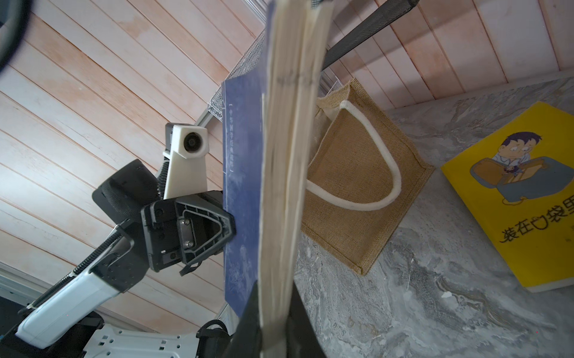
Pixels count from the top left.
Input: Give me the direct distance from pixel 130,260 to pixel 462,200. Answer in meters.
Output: Roughly 0.501 meters.
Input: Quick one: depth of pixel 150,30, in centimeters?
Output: Roughly 58.1 centimeters.
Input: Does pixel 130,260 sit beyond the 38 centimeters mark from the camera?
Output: No.
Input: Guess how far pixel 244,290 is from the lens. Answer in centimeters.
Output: Roughly 16.9 centimeters.
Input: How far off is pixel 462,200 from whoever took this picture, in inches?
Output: Roughly 12.7 inches.
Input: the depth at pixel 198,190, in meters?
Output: Roughly 0.214 meters.
